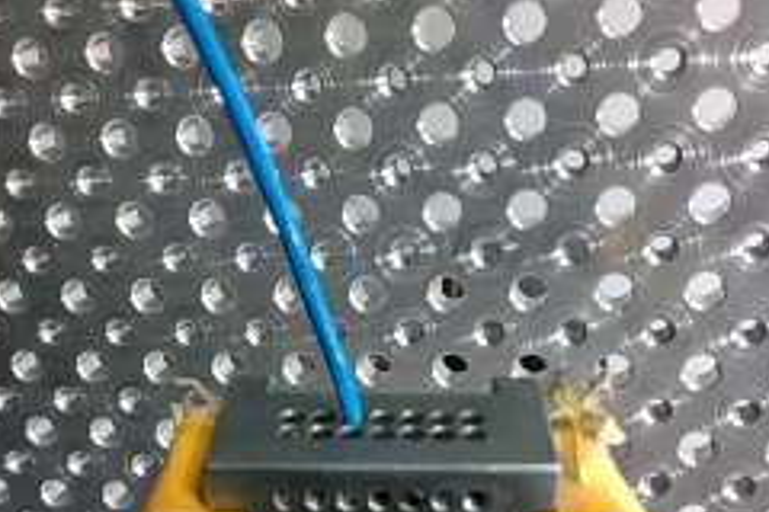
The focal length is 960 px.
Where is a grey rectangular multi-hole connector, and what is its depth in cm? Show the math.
Location: (443, 472)
Edge pixels: (209, 459), (555, 459)
Span in pixels = 555 - 209 = 346 px
True span: about 4.3 cm
Depth = focal length * true span / span in pixels = 960 * 4.3 / 346 = 11.9 cm
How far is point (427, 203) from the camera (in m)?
0.229
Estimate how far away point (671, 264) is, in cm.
22.2
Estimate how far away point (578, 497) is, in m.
0.121
